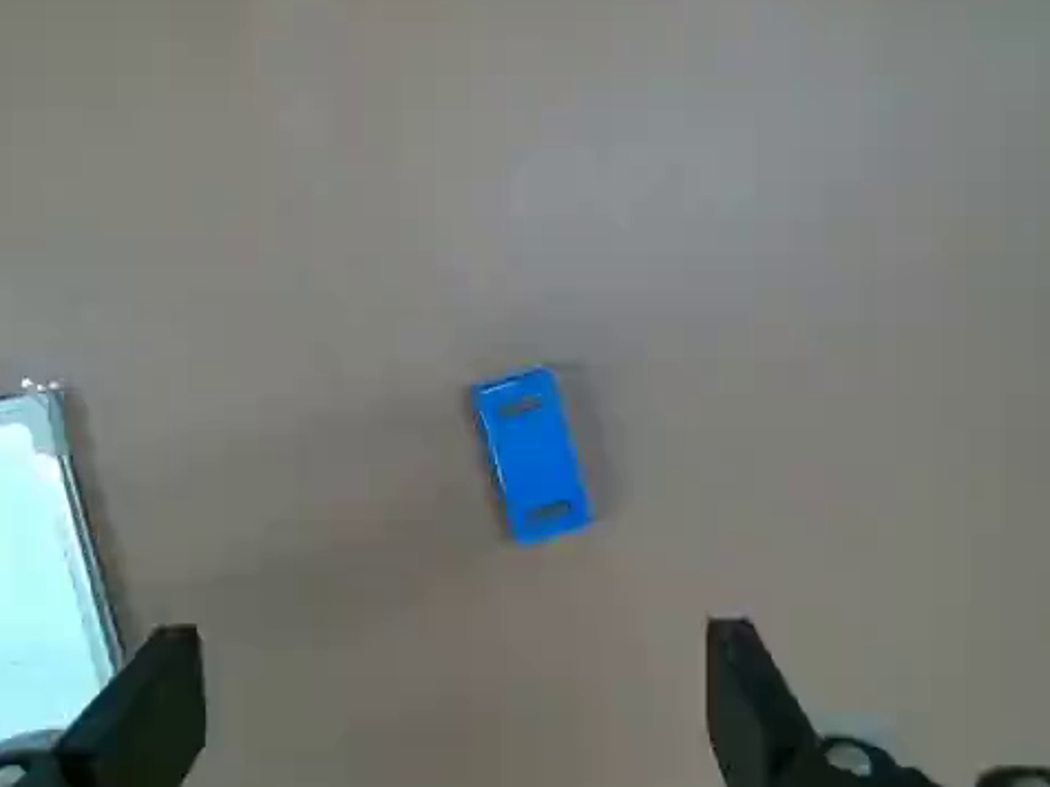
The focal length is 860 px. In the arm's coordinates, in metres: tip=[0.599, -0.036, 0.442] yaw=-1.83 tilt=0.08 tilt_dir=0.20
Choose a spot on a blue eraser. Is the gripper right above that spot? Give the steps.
Blue eraser: at (518, 410)
Going straight down, the gripper lands at: (520, 385)
Error right in the picture: about -0.002 m
Error up in the picture: about -0.016 m
Picture right, in the arm's axes = (cos(yaw), sin(yaw)) = (cos(-1.83), sin(-1.83)) = (-0.256, -0.967)
Picture up, in the arm's axes = (-sin(yaw), cos(yaw)) = (0.967, -0.256)
Move = error right * picture right + error up * picture up = -0.002 * (-0.256, -0.967) + (-0.016) * (0.967, -0.256) = (-0.015, 0.006) m
New position = tip + move = (0.599, -0.036) + (-0.015, 0.006) = (0.584, -0.030) m
Distance to move = sqrt((-0.015)^2 + 0.006^2) = 0.016 m
Lined up (within 0.02 m)? 0.016 < 0.02, so yes
